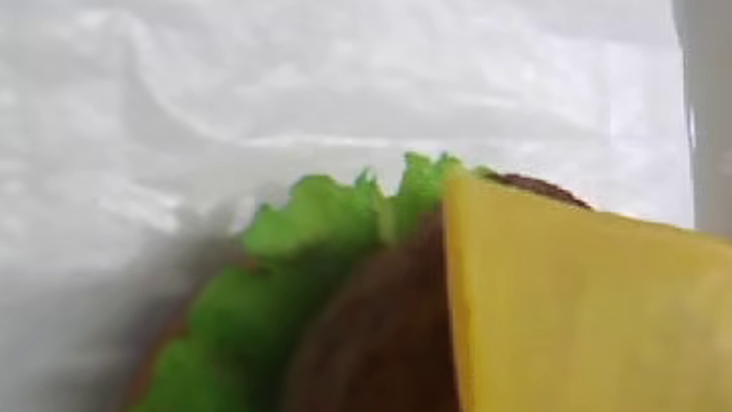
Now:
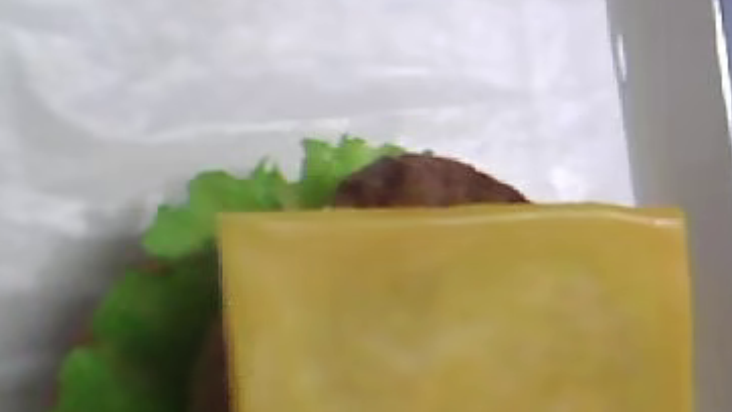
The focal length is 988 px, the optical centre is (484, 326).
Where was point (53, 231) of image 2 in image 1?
[146, 225]
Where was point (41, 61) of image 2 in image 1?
[152, 53]
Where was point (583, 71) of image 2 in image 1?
[656, 120]
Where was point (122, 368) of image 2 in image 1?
[215, 366]
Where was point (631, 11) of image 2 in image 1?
[706, 65]
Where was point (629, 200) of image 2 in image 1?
hidden
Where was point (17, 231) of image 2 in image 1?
[112, 220]
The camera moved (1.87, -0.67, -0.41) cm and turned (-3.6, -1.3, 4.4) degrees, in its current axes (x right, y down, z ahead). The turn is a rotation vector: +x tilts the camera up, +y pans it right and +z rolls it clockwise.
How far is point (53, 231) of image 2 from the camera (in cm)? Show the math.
In image 1: (146, 225)
Lens distortion: small
With the camera's turn undone = (146, 225) rotated by (3.6, 1.3, -4.4) degrees = (159, 188)
Parallax in x = 159 - 53 = 106 px
Pixels from centre = 159 - 484 = -325 px
Depth = (focal length · move right - pixels from centre · move ahead) / parallax = (988 · 1.87 - (-325) · (-0.41)) / 106 = (1847.56 - 133.25) / 106 = 1714.31 / 106 = 16.2 cm
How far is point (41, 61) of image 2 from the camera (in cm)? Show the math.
In image 1: (152, 53)
Lens distortion: small
With the camera's turn undone = (152, 53) rotated by (3.6, 1.3, -4.4) degrees = (148, 13)
Parallax in x = 148 - 41 = 107 px
Pixels from centre = 148 - 484 = -336 px
Depth = (focal length · move right - pixels from centre · move ahead) / parallax = (988 · 1.87 - (-336) · (-0.41)) / 107 = (1847.56 - 137.76) / 107 = 1709.8 / 107 = 16.0 cm
